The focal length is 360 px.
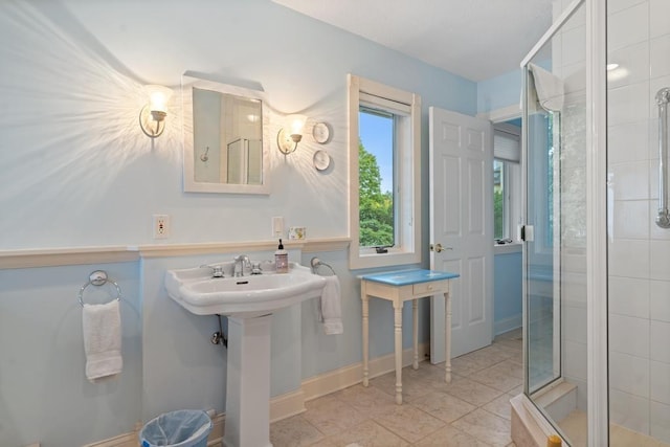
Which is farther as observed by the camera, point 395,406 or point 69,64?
point 395,406

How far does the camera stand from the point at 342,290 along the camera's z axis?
2605 mm

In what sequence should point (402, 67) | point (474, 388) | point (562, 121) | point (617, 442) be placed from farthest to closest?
point (402, 67) → point (474, 388) → point (562, 121) → point (617, 442)

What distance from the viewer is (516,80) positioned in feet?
10.9

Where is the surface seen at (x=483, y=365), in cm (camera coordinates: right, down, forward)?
(121, 116, 296)

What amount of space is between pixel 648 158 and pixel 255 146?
2079 mm

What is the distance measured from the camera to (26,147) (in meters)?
1.55

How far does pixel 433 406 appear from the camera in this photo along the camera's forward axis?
2.30 metres

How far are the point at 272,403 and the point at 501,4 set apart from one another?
2852mm

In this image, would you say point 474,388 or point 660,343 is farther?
point 474,388

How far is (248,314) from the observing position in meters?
1.65

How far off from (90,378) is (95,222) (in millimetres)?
694

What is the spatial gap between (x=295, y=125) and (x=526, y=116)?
1.46 metres

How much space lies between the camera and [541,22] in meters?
2.52

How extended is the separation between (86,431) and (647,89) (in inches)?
125

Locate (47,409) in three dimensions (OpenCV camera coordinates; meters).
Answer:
(-1.27, 0.82, 1.60)

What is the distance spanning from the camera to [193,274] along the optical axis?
6.10 feet

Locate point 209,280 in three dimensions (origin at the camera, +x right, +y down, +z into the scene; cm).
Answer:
(-63, 28, 183)

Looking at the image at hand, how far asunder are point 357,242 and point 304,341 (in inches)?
31.1

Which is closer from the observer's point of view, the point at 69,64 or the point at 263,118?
the point at 69,64

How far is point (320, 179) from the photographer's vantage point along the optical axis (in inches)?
98.0

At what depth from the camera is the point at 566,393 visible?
1816 mm

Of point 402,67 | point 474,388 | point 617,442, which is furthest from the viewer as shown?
point 402,67
